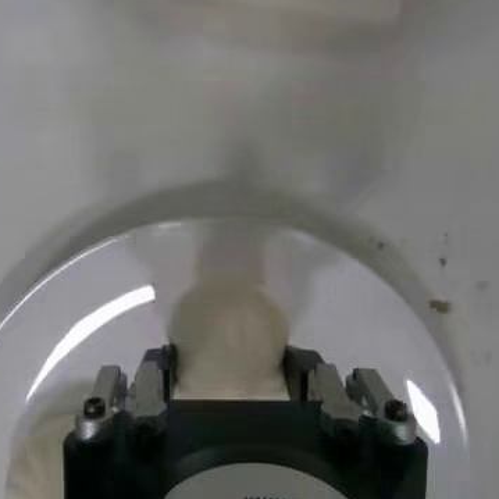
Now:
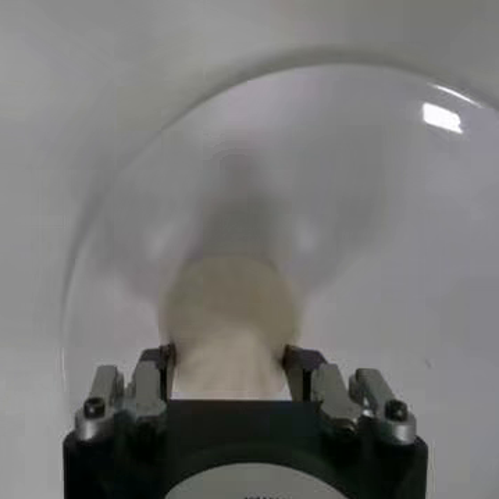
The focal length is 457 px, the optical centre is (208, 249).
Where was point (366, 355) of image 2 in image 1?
hidden
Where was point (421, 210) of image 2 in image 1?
[293, 339]
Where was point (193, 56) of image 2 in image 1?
[76, 187]
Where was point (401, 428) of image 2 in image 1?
on the gripper
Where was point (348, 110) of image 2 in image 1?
[220, 249]
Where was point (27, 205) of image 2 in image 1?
out of view
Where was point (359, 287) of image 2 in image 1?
hidden
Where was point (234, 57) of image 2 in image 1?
[116, 189]
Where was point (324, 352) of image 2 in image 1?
hidden
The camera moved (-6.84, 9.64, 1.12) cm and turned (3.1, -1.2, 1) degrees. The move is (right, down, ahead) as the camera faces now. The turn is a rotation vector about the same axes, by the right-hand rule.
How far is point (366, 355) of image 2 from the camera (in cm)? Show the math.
In image 1: hidden, so can't triangulate
Depth ~ 27.6 cm
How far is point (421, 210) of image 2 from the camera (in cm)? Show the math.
In image 1: (293, 339)
Lens distortion: small
With the camera's turn undone = (293, 339) rotated by (-3.1, 1.2, -1) degrees = (306, 364)
Disparity in y = 364 - 210 = 154 px
Pixels from centre = 364 - 249 = 115 px
Depth = (focal length * move down - pixels from centre * move ahead) / disparity = (457 * 9.64 - 115 * 1.12) / 154 = (4405.48 - 128.8) / 154 = 4276.68 / 154 = 27.8 cm
